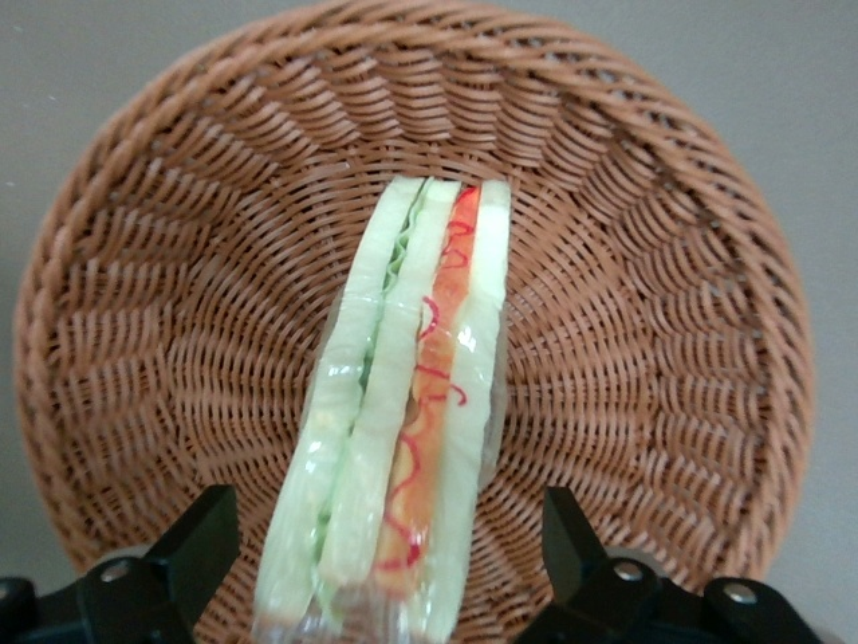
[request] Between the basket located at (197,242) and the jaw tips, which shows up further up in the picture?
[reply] the basket located at (197,242)
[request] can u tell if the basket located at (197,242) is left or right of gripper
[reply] left
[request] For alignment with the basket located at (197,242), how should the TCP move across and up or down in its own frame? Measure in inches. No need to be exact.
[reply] left by 3 / up by 3
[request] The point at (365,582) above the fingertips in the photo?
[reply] no
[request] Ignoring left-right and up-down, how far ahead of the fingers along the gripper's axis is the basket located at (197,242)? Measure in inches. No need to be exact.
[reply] 3
